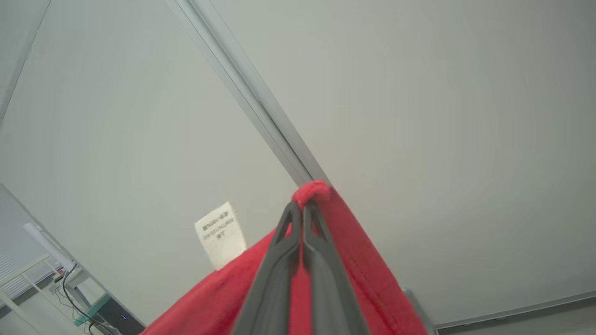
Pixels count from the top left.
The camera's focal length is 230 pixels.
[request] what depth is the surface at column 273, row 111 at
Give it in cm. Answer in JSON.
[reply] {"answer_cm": 47.5}
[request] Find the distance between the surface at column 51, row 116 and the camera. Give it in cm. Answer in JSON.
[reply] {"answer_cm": 62.5}
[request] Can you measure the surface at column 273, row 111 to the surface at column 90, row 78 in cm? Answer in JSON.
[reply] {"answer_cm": 48.3}
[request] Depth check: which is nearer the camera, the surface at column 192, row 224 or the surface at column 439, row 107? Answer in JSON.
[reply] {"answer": "surface at column 439, row 107"}
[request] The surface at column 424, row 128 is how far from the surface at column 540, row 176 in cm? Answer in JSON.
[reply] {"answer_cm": 22.4}
